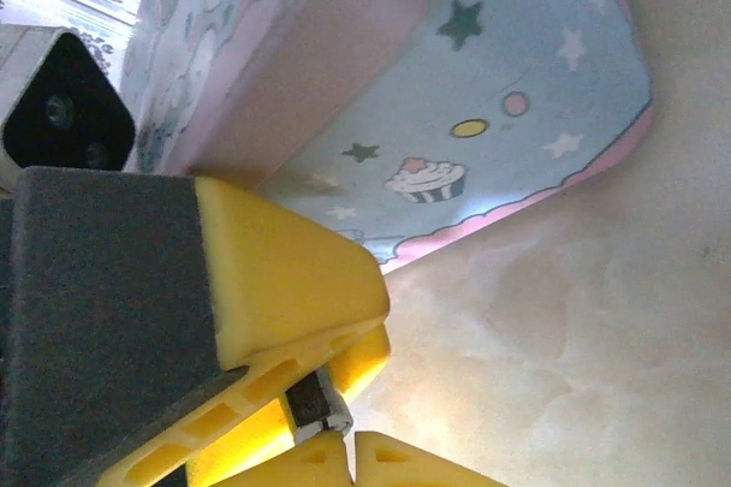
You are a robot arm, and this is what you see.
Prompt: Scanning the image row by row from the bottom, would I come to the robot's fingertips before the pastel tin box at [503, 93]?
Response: Yes.

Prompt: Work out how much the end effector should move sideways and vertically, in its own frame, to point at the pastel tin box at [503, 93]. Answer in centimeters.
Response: The gripper should go 2.4 cm to the right and 6.6 cm up.

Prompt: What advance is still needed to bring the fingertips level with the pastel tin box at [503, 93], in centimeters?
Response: The pastel tin box at [503, 93]: 0.9 cm.

